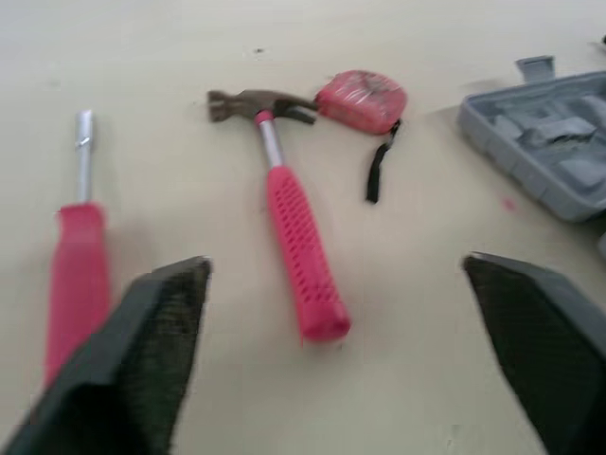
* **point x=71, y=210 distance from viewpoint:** 6.3 inches
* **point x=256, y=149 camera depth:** 8.6 inches
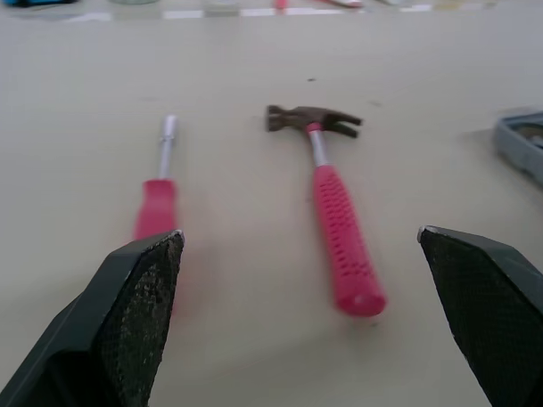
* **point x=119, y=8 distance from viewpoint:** 18.6 inches
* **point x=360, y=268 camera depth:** 6.0 inches
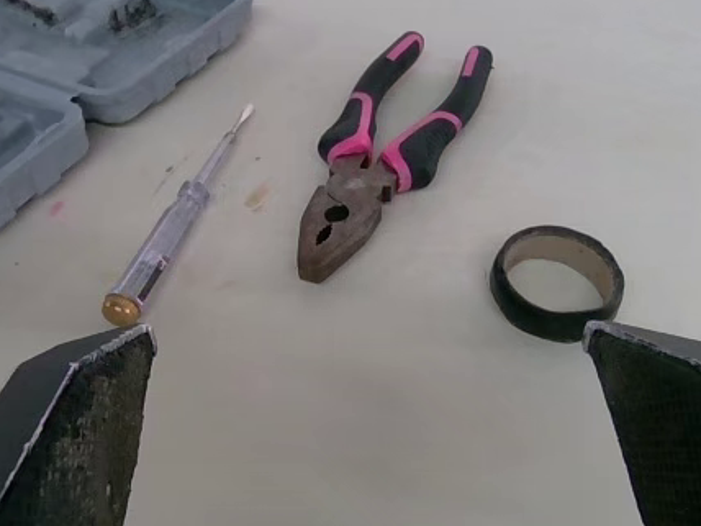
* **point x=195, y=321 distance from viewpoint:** 8.5 inches
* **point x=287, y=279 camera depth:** 9.0 inches
